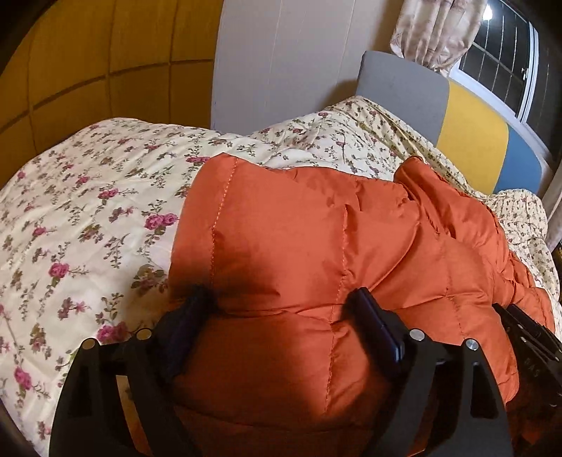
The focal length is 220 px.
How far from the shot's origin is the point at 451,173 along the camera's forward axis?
1.973ft

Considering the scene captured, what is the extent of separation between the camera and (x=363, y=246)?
0.116 meters

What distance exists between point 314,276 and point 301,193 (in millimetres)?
47

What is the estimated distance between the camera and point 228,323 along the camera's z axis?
0.306 feet

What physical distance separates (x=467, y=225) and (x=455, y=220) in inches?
0.75

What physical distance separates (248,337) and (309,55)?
4.206 feet

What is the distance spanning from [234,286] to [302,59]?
126.4 centimetres

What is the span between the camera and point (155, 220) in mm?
167

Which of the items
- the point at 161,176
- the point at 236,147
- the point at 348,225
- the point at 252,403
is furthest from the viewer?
the point at 236,147

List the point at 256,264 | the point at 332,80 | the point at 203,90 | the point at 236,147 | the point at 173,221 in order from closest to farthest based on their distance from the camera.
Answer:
the point at 256,264, the point at 173,221, the point at 236,147, the point at 332,80, the point at 203,90

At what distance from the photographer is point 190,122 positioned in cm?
117.0

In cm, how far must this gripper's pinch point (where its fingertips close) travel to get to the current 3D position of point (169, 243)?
9.2

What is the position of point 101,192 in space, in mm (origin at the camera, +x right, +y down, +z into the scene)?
(-210, -51, 187)

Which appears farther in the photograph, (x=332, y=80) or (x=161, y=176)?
(x=332, y=80)

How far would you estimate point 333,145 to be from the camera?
0.418m

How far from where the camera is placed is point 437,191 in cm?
18.8

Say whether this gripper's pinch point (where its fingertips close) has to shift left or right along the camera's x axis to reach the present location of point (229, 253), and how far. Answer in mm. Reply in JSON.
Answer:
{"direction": "left", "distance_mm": 24}

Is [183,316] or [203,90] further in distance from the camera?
[203,90]

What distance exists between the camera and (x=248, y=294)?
0.096 metres

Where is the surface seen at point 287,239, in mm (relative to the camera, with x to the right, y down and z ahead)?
(3, 2, 105)

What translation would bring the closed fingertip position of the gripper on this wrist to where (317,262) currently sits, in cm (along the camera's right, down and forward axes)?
(1.9, -2.2, -2.4)

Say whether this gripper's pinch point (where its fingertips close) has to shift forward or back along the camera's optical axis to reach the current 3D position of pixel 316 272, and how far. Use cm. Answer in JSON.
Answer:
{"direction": "back", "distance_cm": 2.6}

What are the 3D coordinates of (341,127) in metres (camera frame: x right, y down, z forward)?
(0.160, -0.287, 0.509)

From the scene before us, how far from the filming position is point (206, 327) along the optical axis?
0.091 m

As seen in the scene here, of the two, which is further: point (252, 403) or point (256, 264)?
point (256, 264)

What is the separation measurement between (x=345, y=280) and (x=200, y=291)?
0.073 meters

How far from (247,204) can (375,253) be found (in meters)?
0.075
